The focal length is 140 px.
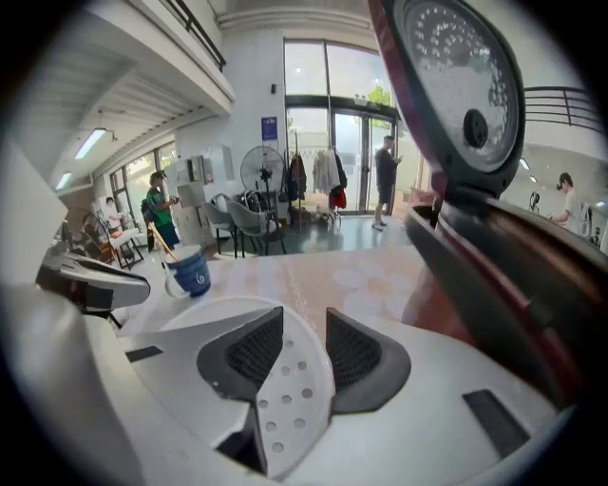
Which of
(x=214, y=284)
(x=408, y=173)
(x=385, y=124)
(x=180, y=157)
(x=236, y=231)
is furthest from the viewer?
(x=408, y=173)

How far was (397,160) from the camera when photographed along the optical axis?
2.119 meters

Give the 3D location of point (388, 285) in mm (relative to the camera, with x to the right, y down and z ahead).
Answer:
(175, 94, 267)

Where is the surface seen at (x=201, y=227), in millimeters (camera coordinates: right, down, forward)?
(-1988, -249, 2455)

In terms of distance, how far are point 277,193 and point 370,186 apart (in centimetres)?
215.8

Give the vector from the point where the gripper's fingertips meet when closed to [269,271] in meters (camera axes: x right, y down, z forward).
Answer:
(-0.073, 0.019, 0.219)

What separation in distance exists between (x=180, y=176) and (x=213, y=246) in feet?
4.899

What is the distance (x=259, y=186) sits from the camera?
8.613ft

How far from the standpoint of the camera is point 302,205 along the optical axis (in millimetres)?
2913

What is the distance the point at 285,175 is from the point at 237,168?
97.6 centimetres

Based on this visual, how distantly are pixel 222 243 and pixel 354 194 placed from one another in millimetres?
2966

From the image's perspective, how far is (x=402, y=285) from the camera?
0.262m

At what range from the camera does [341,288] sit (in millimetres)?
271

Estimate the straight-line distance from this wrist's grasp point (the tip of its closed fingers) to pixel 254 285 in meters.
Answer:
0.204

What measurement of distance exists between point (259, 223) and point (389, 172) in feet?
7.824

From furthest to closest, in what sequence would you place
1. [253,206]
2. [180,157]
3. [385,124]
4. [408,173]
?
[408,173] → [385,124] → [180,157] → [253,206]

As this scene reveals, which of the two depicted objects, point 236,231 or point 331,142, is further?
point 331,142

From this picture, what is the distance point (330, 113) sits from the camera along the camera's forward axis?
2.384 meters

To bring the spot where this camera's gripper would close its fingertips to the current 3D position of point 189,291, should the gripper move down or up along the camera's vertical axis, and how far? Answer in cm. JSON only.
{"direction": "down", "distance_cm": 5.1}

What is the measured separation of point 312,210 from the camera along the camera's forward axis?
281.9 centimetres

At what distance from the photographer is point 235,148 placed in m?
2.344

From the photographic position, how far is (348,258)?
36.2 centimetres

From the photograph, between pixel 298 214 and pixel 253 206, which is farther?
pixel 298 214

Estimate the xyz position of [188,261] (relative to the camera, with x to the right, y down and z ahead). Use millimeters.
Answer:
(-206, 38, 216)

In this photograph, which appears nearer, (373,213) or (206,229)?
(206,229)

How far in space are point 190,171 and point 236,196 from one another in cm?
98.8

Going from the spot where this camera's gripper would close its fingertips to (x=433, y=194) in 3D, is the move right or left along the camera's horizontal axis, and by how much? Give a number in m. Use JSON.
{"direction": "right", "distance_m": 1.973}
